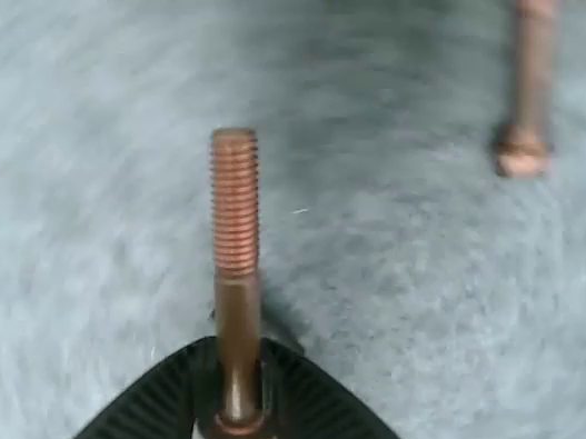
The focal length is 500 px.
Operator: After the copper-coloured threaded metal bolt @ (236, 202) and the copper-coloured hex-flange metal bolt @ (523, 150) trade places, the copper-coloured threaded metal bolt @ (236, 202) ends up on which side of where it started in the image, right or left?
A) left
B) right
Robot: B
Operator: If you traced a finger across the picture starting from its left side, would it hit the copper-coloured threaded metal bolt @ (236, 202) after the copper-coloured hex-flange metal bolt @ (523, 150)?
A) yes
B) no
Robot: B
